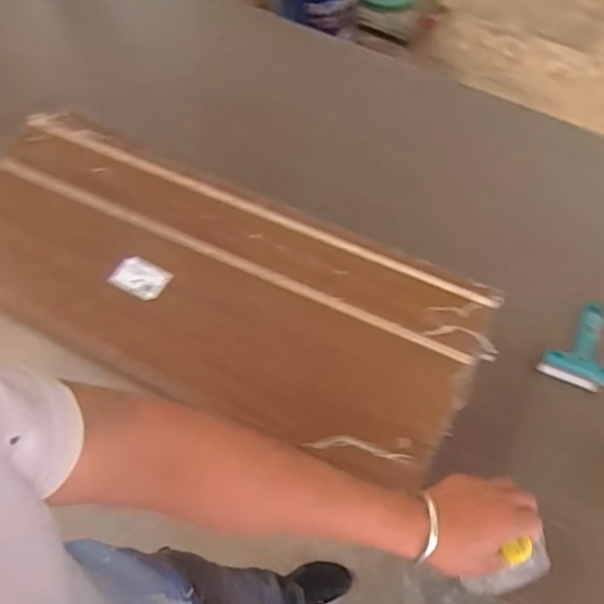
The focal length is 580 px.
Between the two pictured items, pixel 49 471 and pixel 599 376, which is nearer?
pixel 49 471

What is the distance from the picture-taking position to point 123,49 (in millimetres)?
1309

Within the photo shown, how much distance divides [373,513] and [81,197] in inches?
22.34

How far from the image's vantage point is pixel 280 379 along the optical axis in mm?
660

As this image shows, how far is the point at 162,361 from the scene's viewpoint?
66.7cm

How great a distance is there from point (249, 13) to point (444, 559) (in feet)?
3.906

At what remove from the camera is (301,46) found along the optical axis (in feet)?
4.061

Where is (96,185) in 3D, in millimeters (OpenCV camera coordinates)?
(-276, -153, 805)

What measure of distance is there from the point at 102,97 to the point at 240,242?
699 millimetres

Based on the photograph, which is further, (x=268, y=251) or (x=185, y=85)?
(x=185, y=85)

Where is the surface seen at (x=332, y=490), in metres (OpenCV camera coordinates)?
(0.025, 0.160, 0.476)

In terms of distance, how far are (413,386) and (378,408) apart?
47 millimetres

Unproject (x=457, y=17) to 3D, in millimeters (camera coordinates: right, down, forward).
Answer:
(560, -1012, 2203)

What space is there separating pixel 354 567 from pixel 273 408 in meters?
0.877

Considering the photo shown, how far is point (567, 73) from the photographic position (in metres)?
2.004

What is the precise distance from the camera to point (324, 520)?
48.0cm

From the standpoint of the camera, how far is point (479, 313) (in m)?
0.691

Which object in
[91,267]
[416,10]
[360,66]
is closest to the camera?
[91,267]

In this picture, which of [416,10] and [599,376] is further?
[416,10]

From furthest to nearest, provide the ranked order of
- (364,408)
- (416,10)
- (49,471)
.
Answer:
1. (416,10)
2. (364,408)
3. (49,471)

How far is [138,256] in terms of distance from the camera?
72.9 cm

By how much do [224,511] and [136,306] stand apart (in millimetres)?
319

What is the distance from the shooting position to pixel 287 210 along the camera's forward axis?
2.518 ft
